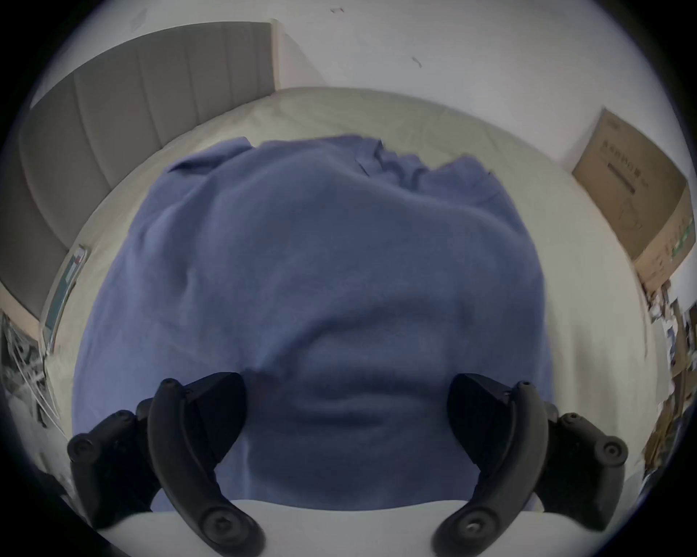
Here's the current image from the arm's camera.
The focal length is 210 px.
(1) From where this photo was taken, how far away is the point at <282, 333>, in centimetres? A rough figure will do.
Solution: Roughly 9 centimetres.
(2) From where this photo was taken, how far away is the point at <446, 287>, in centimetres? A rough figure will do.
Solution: Roughly 10 centimetres.
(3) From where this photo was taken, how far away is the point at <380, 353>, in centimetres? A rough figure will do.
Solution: Roughly 9 centimetres.
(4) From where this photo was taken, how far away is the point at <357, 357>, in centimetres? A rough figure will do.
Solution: Roughly 9 centimetres.
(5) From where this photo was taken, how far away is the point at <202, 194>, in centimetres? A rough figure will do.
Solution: Roughly 12 centimetres.
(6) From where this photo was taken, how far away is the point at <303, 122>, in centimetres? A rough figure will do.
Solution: Roughly 28 centimetres.
